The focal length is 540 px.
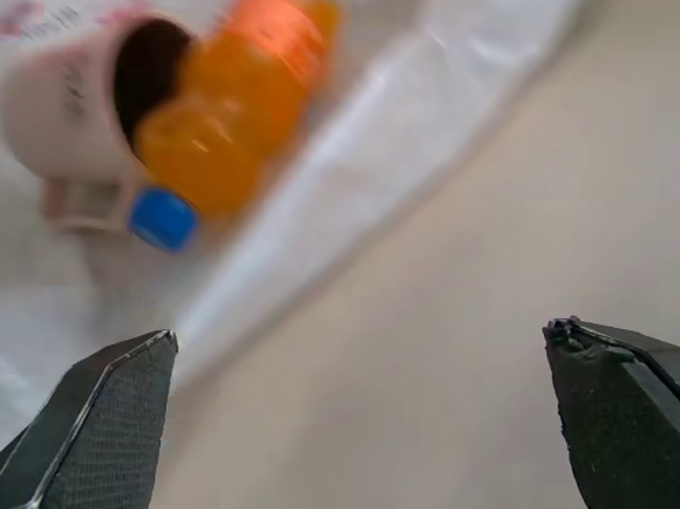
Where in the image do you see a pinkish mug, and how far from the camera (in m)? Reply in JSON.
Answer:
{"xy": [94, 114], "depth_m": 0.208}

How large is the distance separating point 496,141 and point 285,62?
8.3 cm

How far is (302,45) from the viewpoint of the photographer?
0.688 feet

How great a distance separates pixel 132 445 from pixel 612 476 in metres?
0.071

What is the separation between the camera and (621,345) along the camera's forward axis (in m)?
0.083

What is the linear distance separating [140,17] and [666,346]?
0.216 m

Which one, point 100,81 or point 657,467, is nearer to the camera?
point 657,467

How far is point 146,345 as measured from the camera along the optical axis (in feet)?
0.295

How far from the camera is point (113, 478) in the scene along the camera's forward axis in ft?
0.229

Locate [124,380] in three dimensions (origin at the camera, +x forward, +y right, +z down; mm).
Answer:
(77, -32, 19)

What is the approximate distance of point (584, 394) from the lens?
9.0 cm

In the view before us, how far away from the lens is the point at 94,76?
0.206 meters

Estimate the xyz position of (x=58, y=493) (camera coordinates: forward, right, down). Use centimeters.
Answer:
(5.8, -3.1, 2.7)

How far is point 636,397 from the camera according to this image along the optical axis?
7.6 cm

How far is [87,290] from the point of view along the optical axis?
0.205 meters

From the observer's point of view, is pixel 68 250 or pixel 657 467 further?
pixel 68 250

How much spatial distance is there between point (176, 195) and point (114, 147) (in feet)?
0.112
